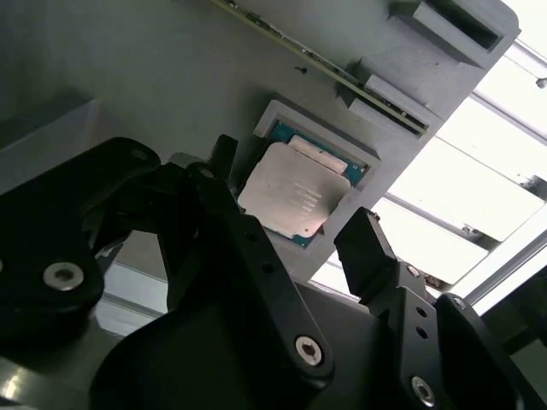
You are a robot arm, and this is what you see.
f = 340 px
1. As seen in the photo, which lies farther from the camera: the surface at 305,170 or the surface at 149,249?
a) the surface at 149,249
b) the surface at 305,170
a)
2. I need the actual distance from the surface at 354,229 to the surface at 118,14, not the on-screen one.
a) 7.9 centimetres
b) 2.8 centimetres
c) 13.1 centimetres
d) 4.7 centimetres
c)
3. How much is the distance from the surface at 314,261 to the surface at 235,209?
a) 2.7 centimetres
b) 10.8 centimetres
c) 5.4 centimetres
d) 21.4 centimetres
b)
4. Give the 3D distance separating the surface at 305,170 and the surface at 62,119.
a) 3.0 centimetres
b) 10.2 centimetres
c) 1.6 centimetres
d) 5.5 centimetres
b)
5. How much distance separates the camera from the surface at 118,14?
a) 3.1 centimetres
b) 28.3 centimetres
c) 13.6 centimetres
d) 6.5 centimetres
c)
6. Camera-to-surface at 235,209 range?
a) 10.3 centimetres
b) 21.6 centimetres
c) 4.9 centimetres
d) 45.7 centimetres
a)
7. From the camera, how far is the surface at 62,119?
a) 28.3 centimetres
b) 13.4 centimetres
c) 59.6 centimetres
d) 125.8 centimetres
b)
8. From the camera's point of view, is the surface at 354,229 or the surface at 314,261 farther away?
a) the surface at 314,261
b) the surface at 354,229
a)
